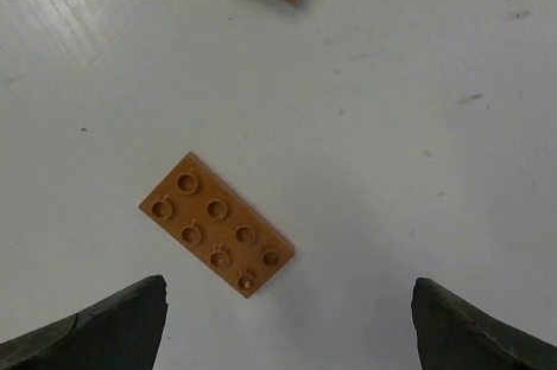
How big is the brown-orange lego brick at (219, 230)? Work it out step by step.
Physical size ≈ 6.3 cm
Edge pixels: (164, 179), (271, 277)
Size in pixels = √((271 - 164)² + (277 - 179)²) = 145 px
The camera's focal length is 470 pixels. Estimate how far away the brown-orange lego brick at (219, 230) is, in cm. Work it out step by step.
Depth = focal length · physical size / size in pixels = 470 · 6.3 / 145 = 20.4 cm
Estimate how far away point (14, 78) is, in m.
0.18
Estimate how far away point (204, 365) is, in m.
0.23
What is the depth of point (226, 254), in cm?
20.4
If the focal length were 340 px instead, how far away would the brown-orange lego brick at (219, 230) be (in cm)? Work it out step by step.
Depth = focal length · physical size / size in pixels = 340 · 6.3 / 145 = 14.8 cm
